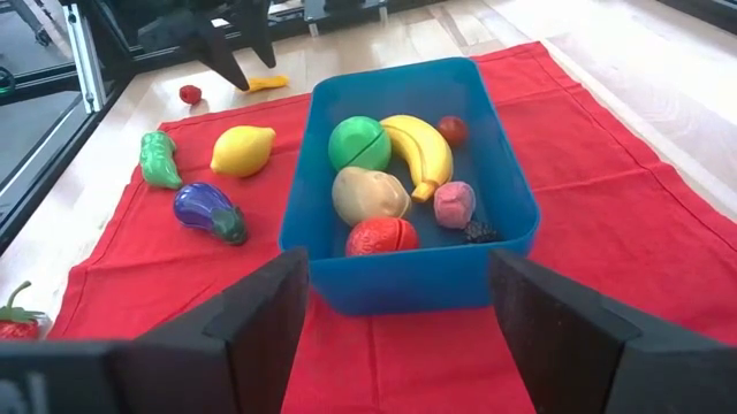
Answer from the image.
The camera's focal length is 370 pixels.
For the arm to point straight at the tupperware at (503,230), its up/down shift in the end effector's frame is 4.0cm down.
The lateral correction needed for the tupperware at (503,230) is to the right.
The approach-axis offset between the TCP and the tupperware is 11.4cm.
